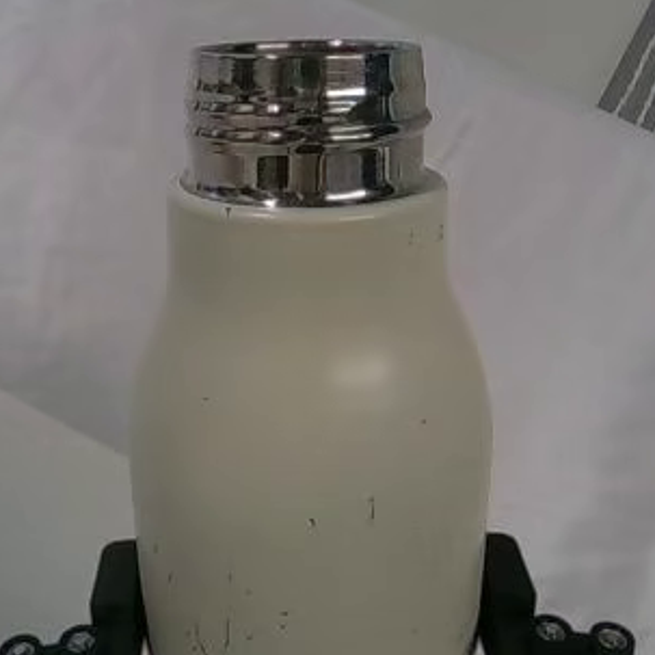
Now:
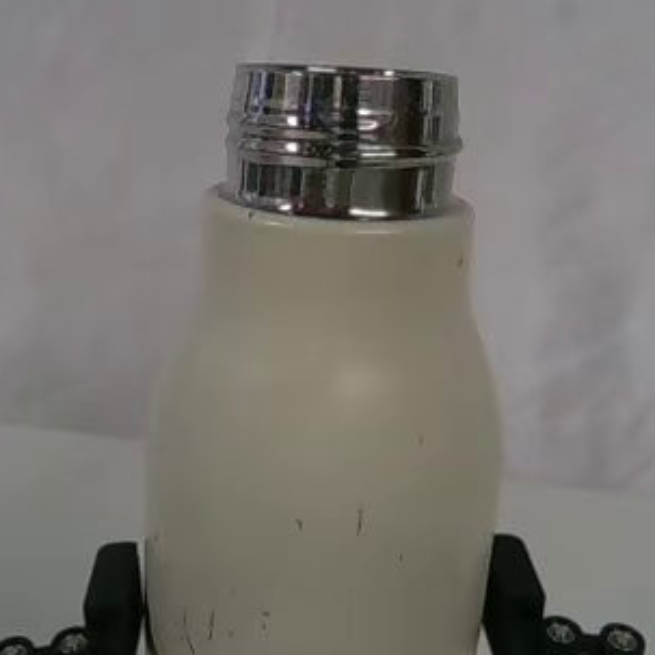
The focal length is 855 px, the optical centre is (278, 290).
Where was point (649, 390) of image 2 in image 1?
out of view
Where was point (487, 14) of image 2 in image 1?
[642, 219]
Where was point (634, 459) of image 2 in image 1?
out of view
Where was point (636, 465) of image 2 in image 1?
out of view
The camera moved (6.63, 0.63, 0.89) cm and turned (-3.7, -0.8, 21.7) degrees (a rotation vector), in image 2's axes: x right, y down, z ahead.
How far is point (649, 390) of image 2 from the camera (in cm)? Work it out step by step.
In image 1: out of view, so can't triangulate
Depth ~ 51.8 cm
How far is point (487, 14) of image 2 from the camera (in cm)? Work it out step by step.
In image 1: (642, 219)
Lens distortion: small
With the camera's turn undone = (642, 219) rotated by (3.7, 0.8, -21.7) degrees = (597, 29)
Disparity in x = 597 - 487 = 110 px
Pixels from centre = 597 - 278 = 319 px
Depth = (focal length * move right - pixels from centre * move ahead) / disparity = (855 * 6.63 - 319 * 0.89) / 110 = (5668.65 - 283.91) / 110 = 5384.74 / 110 = 49.0 cm
